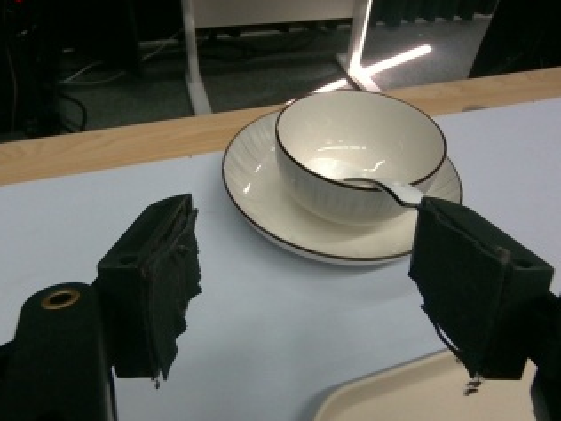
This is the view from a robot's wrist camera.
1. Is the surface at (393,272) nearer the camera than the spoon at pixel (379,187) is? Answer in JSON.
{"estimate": false}
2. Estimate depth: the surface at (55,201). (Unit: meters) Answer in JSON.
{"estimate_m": 0.302}
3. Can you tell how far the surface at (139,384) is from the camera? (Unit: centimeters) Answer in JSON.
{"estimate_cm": 20.7}
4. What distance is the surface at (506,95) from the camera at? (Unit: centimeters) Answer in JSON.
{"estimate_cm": 50.6}
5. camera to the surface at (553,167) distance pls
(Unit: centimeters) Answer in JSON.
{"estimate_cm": 36.5}
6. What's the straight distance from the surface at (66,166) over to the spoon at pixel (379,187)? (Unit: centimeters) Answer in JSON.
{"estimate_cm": 30.0}
